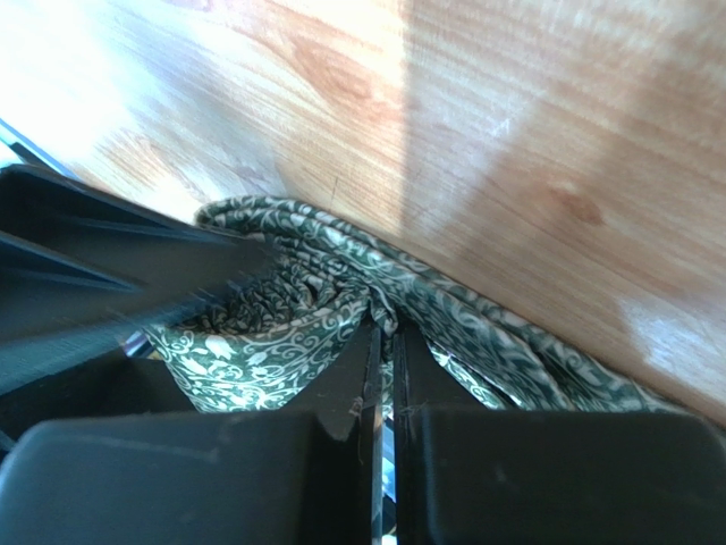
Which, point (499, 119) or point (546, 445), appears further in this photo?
point (499, 119)

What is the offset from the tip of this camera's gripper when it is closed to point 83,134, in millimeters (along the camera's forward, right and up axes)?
(137, -167, 95)

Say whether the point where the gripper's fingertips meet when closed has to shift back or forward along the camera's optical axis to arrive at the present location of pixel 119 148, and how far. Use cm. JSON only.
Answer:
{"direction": "forward", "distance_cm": 10.2}

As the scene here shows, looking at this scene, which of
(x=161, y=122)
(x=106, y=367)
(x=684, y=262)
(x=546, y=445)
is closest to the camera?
(x=546, y=445)

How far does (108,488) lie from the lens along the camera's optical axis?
3.3cm

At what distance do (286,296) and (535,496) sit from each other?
4.65 inches

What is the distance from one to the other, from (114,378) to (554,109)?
0.192 metres

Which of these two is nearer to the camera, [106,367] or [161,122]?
[161,122]

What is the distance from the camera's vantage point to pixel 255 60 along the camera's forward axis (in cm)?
10.4

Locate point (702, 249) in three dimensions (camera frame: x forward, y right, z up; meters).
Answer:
(0.063, 0.046, 0.003)

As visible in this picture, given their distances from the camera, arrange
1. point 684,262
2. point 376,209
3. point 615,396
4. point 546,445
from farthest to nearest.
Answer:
point 376,209
point 615,396
point 684,262
point 546,445

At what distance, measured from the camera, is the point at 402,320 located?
0.436 feet

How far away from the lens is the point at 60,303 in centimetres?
12.2

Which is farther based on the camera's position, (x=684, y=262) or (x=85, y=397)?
(x=85, y=397)

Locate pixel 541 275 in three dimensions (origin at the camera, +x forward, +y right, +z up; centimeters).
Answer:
(9.2, 3.4, -0.1)

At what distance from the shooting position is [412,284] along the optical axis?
0.118 metres

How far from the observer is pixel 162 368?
0.197 metres

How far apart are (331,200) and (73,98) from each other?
7.03 inches

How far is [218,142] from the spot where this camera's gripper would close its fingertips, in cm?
7.8

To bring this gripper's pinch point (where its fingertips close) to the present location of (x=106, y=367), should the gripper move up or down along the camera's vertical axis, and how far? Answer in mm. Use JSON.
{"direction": "down", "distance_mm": 20}

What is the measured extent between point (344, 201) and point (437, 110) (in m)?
0.051

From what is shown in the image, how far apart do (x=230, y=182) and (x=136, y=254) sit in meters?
0.050

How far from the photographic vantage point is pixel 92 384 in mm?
190

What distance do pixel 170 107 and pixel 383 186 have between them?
3.56 inches

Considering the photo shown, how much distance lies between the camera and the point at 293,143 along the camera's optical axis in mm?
121

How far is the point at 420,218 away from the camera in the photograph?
4.19 inches

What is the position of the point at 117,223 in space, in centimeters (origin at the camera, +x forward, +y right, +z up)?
(14.3, -7.0, 1.4)
